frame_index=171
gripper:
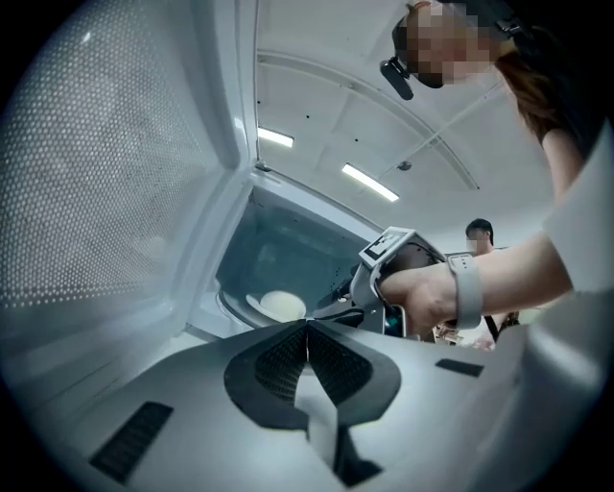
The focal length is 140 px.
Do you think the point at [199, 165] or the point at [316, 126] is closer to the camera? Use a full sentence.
Of the point at [199, 165] and the point at [316, 126], the lower depth value goes to the point at [199, 165].
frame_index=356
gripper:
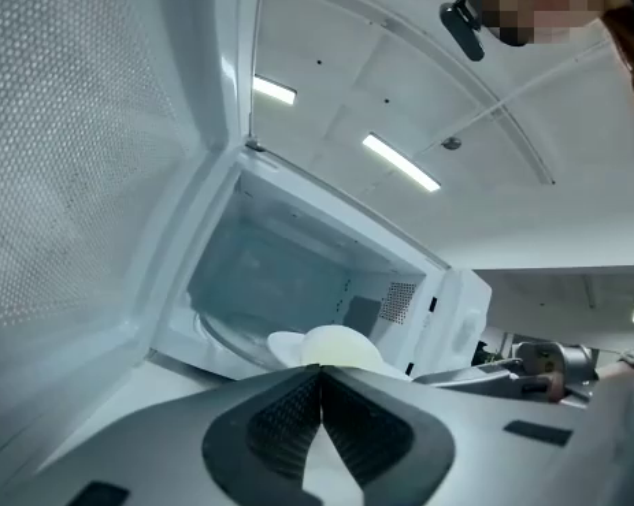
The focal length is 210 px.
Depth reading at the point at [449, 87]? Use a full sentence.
The point at [449, 87] is at a depth of 75.7 inches.
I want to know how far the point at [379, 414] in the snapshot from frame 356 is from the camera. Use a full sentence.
Seen from the camera, the point at [379, 414] in the snapshot from frame 356 lies at a depth of 2.4 inches.
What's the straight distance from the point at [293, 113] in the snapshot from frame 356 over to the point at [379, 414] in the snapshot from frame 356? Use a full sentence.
The distance separating the point at [293, 113] in the snapshot from frame 356 and the point at [379, 414] in the snapshot from frame 356 is roughly 172.2 inches.
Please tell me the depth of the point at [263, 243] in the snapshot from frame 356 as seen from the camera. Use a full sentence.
From where the picture was taken, the point at [263, 243] in the snapshot from frame 356 is about 18.1 inches away.
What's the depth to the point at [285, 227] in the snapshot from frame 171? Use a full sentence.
The point at [285, 227] in the snapshot from frame 171 appears at a camera distance of 14.8 inches.
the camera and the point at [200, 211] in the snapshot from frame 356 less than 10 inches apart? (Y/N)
Y
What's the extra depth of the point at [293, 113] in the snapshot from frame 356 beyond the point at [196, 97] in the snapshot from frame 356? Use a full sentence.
From the viewpoint, the point at [293, 113] in the snapshot from frame 356 is farther than the point at [196, 97] in the snapshot from frame 356 by approximately 133.7 inches.
